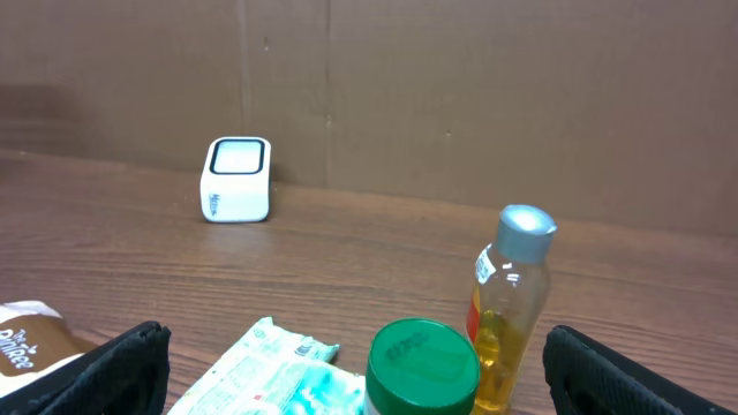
Q: How does the arm need to move the fingertips, in the gripper frame, to reach the jar at pixel (423, 363) in cm?
A: right by 3.2 cm, down by 9.6 cm, forward by 8.2 cm
Q: Under 57 cm from my fingertips to the small white scanner? (yes/no)
A: yes
Q: How much do the fingers need to go left or right to get in line with the white printed label at pixel (486, 269) in cm?
A: right by 7.3 cm
Q: The white printed label at pixel (486, 269) is how far from the camera in cm?
A: 22.9 cm
